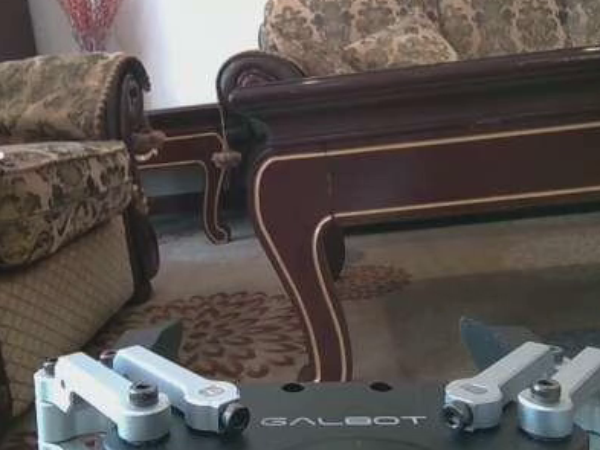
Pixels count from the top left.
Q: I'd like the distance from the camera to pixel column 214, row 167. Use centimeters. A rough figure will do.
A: 211 centimeters or so.
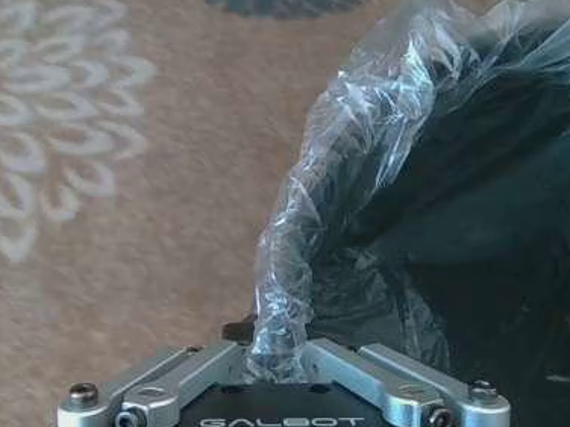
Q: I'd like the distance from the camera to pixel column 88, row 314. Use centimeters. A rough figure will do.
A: 49 centimeters or so.
